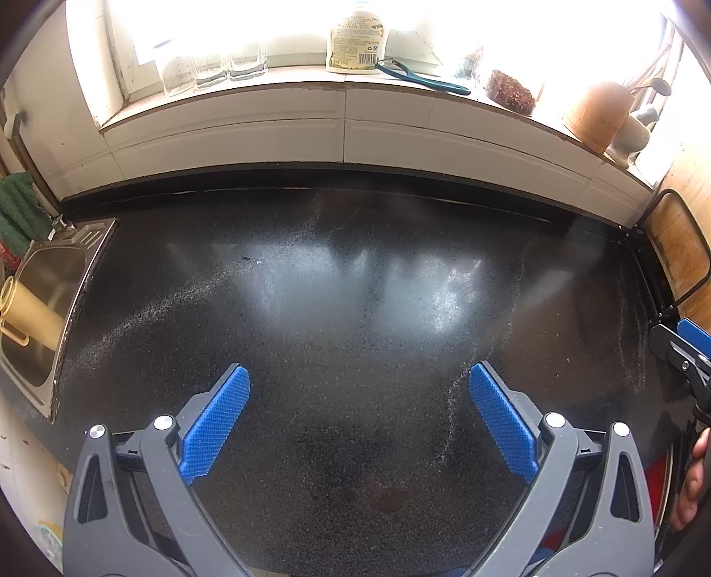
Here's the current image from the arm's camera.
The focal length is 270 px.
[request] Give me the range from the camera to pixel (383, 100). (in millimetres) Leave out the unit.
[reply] 288
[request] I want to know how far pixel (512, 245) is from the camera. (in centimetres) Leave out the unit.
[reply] 37.3
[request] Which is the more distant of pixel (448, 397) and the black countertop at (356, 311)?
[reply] black countertop at (356, 311)
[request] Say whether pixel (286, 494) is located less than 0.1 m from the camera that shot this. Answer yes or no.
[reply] No.
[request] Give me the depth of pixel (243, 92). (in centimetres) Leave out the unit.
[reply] 26.9
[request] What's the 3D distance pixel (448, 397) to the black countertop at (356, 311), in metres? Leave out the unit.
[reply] 0.139
